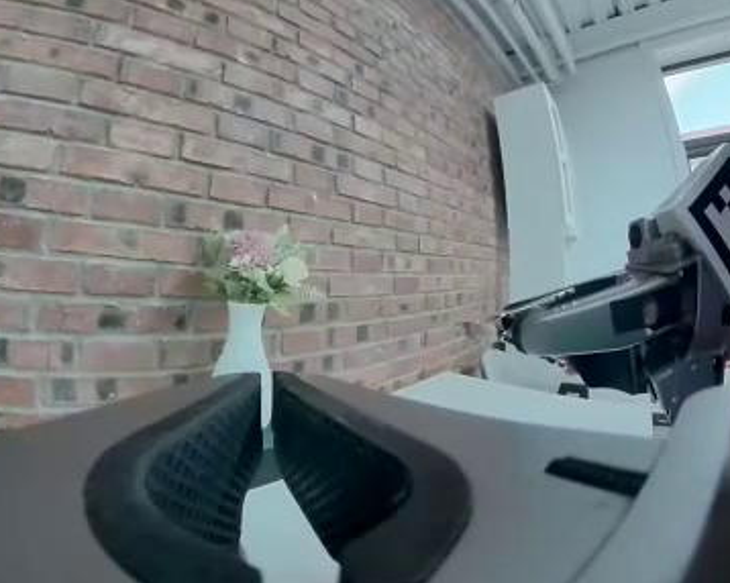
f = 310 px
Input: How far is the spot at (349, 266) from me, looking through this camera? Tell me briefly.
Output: Maybe 76.6 centimeters.
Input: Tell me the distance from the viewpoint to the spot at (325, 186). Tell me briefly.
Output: 68.6 centimeters from the camera.
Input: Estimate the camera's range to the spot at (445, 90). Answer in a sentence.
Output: That's 118.5 centimeters.
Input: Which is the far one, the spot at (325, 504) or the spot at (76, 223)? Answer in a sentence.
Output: I'd go with the spot at (76, 223).
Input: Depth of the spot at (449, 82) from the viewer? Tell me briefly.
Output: 122.9 centimeters from the camera.
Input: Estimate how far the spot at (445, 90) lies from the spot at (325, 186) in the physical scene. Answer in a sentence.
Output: My estimate is 90.8 centimeters.
